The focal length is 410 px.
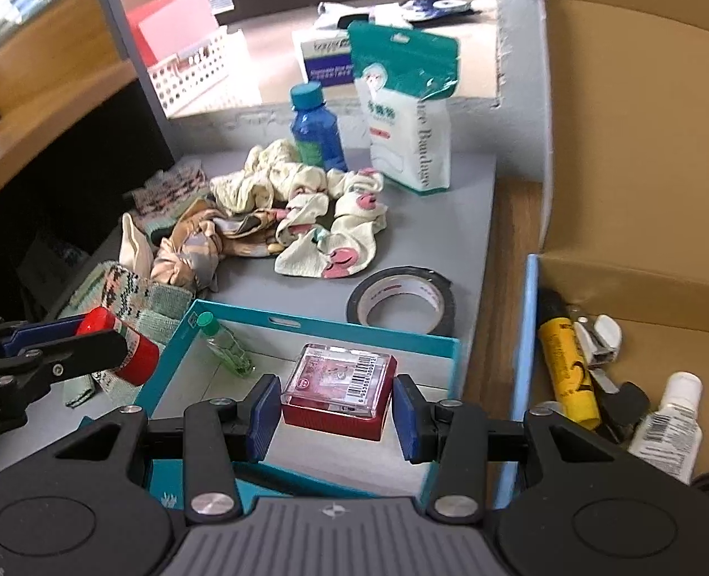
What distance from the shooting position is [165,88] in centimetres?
48.3

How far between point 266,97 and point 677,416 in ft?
1.76

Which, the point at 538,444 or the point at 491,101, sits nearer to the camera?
the point at 538,444

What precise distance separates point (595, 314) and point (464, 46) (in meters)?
0.45

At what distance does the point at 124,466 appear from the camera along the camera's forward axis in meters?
0.06

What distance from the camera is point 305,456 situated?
0.22 meters

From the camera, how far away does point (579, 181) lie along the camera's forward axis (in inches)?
10.03

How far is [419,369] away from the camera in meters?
0.22

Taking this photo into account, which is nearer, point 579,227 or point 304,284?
point 579,227

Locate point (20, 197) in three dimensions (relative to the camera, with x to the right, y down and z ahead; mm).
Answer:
(-460, -125, 425)

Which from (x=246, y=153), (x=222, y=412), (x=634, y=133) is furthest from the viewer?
(x=246, y=153)

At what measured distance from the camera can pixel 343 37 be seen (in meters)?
0.41

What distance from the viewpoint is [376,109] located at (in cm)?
33.6

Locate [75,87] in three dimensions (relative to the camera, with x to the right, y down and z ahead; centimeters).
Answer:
(-34.1, -24.9, 38.2)

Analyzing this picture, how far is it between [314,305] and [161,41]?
461 millimetres

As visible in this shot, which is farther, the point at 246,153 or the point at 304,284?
the point at 246,153

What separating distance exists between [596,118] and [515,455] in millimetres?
275

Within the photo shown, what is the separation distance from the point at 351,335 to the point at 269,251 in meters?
0.14

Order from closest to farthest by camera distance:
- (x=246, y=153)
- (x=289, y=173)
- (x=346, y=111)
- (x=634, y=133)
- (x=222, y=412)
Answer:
(x=222, y=412)
(x=634, y=133)
(x=289, y=173)
(x=346, y=111)
(x=246, y=153)

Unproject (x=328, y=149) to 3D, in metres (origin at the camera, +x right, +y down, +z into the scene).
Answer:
(-0.023, -0.127, 0.366)

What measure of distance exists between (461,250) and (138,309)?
0.25 metres

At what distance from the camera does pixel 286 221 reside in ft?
1.03

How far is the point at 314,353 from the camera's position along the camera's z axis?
5.88 inches
